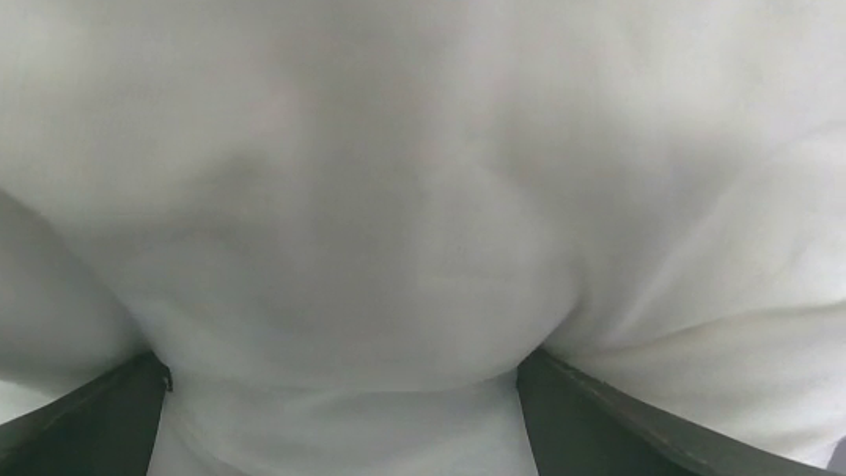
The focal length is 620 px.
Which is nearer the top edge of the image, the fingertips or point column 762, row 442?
The fingertips are closer to the top edge than point column 762, row 442.
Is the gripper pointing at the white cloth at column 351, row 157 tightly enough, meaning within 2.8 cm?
no
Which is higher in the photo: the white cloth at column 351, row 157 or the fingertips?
The white cloth at column 351, row 157 is higher in the photo.
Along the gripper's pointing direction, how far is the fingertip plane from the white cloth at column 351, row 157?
The white cloth at column 351, row 157: 0.7 cm.
